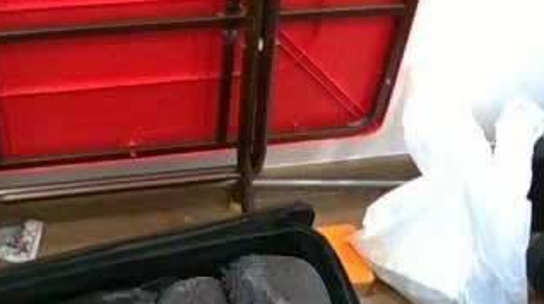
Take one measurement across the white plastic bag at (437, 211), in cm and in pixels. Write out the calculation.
Real size ≈ 22.8 cm
Edges: (373, 204), (529, 223)
Apparent size = sqrt((529 - 373)^2 + (223 - 204)^2) = 157 px
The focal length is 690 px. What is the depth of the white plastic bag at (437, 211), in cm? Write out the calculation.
Depth = focal length * real size / apparent size = 690 * 22.8 / 157 = 100.2 cm
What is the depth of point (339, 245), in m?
1.155
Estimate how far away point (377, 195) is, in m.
1.267
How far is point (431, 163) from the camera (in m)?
1.091
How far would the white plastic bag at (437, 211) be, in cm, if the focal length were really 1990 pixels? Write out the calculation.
Depth = focal length * real size / apparent size = 1990 * 22.8 / 157 = 289.0 cm
